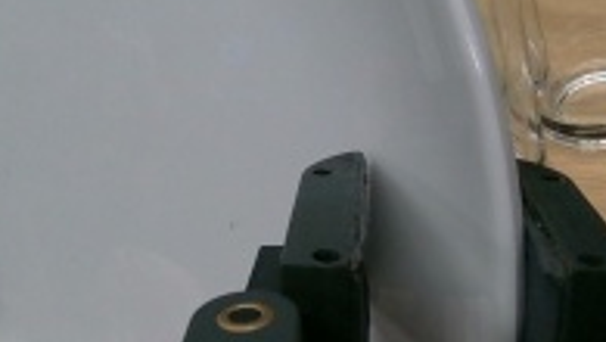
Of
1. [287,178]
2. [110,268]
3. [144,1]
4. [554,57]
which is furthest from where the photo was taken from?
[554,57]

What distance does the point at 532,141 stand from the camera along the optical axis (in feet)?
0.799

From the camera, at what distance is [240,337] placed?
0.066m

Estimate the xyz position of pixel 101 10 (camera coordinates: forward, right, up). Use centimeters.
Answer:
(15.6, -4.4, 3.5)

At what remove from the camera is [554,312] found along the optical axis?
2.78 inches

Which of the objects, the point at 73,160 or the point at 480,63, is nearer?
the point at 480,63

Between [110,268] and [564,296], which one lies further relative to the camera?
[110,268]

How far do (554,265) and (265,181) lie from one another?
0.060m

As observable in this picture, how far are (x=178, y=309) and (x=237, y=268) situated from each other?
0.100 ft

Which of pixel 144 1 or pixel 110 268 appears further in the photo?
pixel 110 268

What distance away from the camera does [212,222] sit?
139 millimetres

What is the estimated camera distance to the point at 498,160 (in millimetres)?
80

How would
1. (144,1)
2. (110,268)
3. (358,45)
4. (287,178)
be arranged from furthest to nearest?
(110,268)
(144,1)
(287,178)
(358,45)

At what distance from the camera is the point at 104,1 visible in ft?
0.506

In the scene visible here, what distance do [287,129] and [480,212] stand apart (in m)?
0.040

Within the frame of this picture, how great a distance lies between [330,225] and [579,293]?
2.9 cm

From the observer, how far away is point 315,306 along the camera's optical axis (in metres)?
0.072

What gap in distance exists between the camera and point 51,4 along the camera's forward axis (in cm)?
17.2

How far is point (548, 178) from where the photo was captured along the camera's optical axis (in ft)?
0.296

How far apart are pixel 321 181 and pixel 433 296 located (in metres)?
0.022

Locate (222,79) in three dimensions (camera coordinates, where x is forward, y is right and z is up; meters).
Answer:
(0.125, -0.014, 0.017)

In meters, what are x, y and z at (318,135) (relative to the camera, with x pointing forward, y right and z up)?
(0.105, 0.003, 0.005)

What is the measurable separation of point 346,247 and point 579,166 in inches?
8.30
